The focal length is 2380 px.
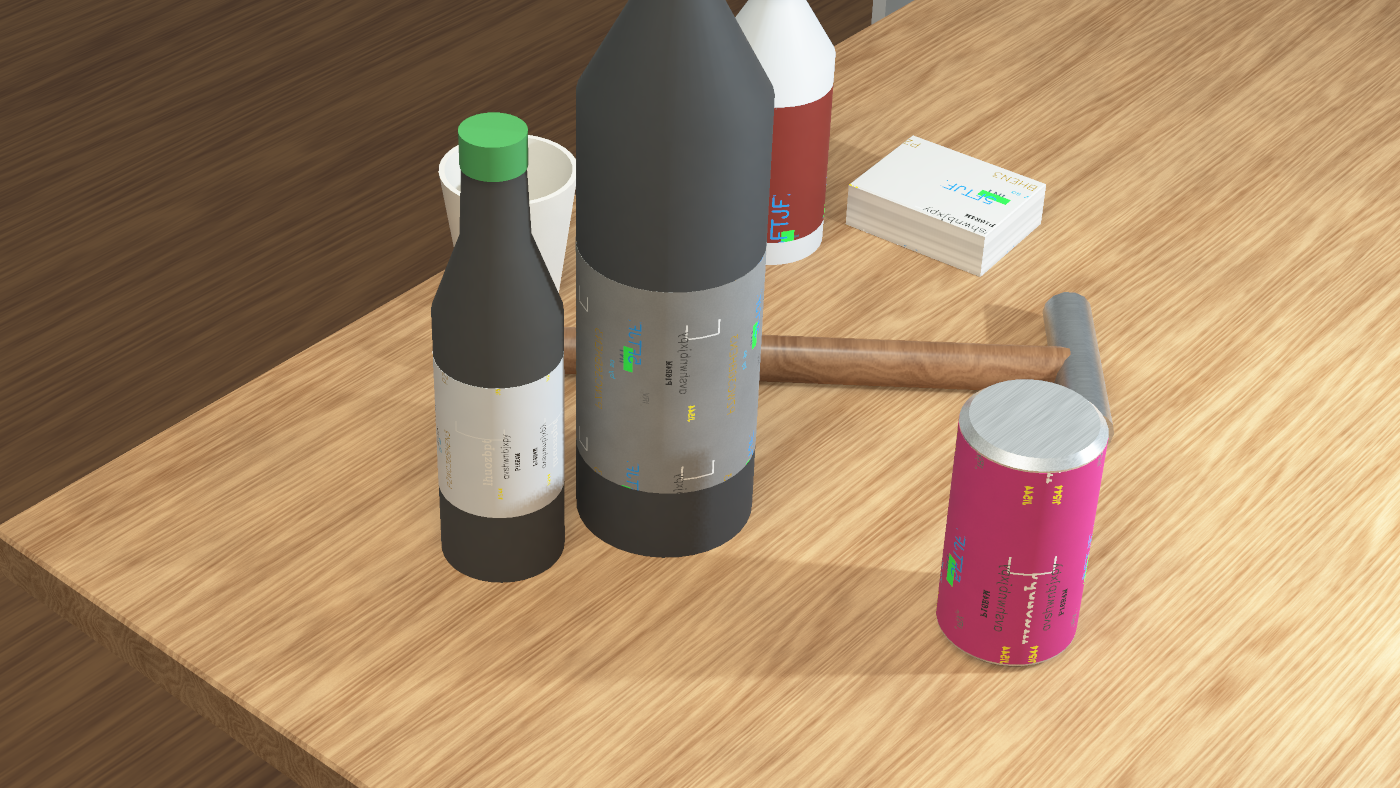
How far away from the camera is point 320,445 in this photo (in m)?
1.218

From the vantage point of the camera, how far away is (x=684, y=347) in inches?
42.57

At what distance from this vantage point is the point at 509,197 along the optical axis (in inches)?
40.51

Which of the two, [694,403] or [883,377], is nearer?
[694,403]

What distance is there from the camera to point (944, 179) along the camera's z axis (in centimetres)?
139.2

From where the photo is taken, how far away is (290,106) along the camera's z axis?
9.112 feet

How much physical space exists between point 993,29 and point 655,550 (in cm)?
59.8

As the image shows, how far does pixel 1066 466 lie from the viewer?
1029 mm

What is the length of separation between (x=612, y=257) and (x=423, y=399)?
22.7 centimetres

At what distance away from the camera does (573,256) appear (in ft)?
4.484

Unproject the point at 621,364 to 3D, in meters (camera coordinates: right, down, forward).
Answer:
(-0.036, -0.014, 1.093)

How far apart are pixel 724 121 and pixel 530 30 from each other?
6.449 ft

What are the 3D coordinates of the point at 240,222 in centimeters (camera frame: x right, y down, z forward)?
(-49.6, -18.5, 257.3)

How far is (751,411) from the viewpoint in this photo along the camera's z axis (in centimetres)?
113.5

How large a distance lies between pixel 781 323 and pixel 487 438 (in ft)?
0.917

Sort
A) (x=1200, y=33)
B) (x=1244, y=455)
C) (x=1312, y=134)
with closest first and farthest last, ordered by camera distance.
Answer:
(x=1244, y=455)
(x=1312, y=134)
(x=1200, y=33)

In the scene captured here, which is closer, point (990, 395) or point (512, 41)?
point (990, 395)
